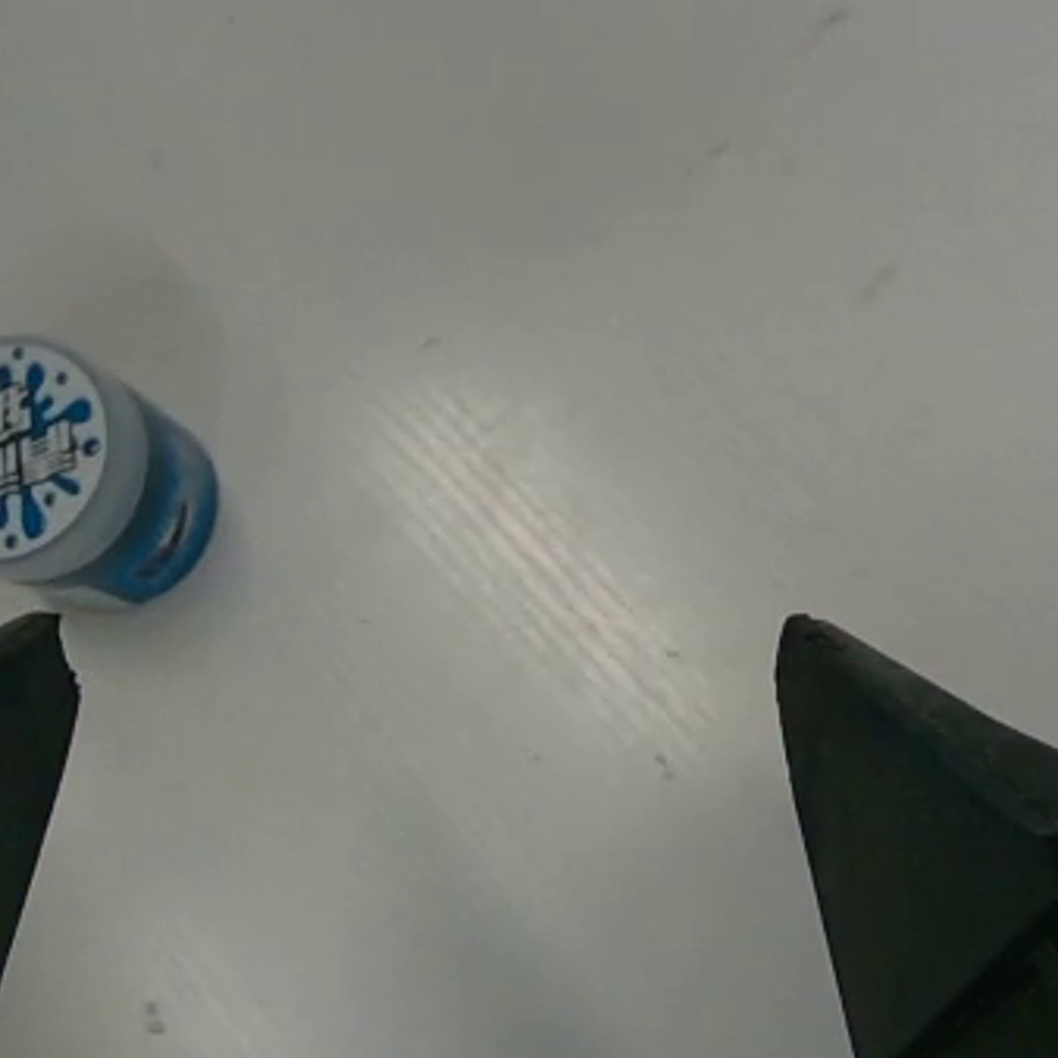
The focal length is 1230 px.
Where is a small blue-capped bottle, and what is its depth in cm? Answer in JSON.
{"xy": [48, 480], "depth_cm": 31.2}
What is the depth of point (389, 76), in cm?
40.3
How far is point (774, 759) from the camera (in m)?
0.33
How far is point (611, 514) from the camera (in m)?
0.36
